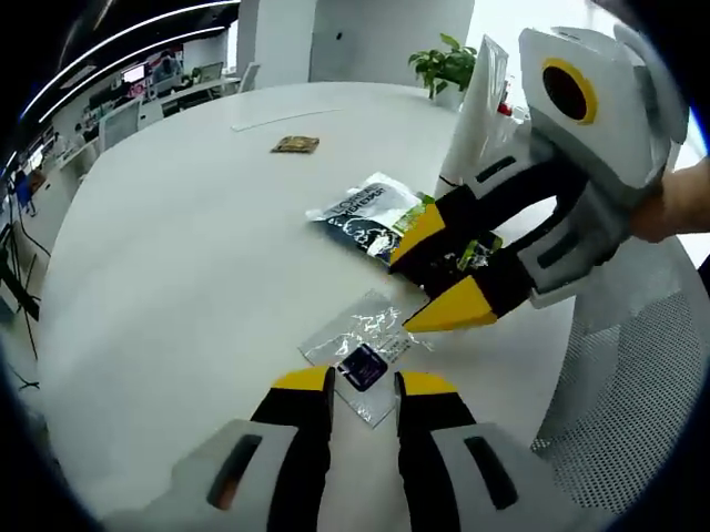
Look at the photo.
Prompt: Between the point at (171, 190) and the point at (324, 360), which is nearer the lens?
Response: The point at (324, 360).

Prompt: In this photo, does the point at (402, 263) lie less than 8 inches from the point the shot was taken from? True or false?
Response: True

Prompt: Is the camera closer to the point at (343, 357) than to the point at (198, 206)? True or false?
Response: True

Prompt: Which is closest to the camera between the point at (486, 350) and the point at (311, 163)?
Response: It's the point at (486, 350).

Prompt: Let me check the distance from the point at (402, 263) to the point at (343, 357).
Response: Around 3 inches.

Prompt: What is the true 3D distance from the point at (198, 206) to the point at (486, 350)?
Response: Close to 12 inches.

